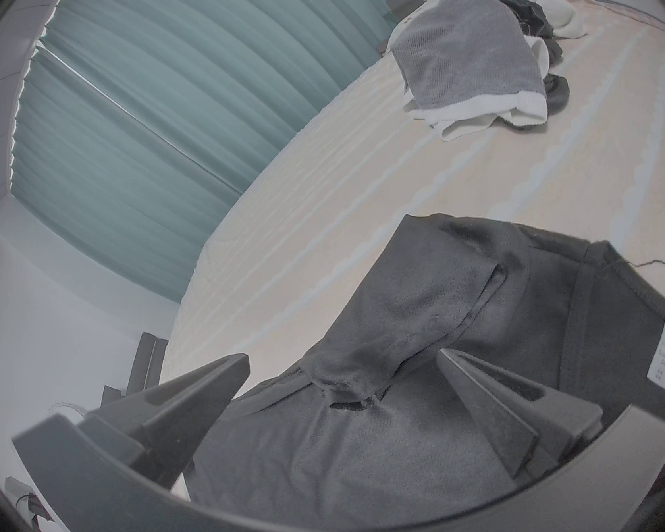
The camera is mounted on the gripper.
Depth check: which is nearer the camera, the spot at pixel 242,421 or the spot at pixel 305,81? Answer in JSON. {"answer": "spot at pixel 242,421"}
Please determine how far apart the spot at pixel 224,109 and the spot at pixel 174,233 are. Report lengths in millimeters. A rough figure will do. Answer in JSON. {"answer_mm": 1103}
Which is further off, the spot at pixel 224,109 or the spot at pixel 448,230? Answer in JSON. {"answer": "spot at pixel 224,109"}
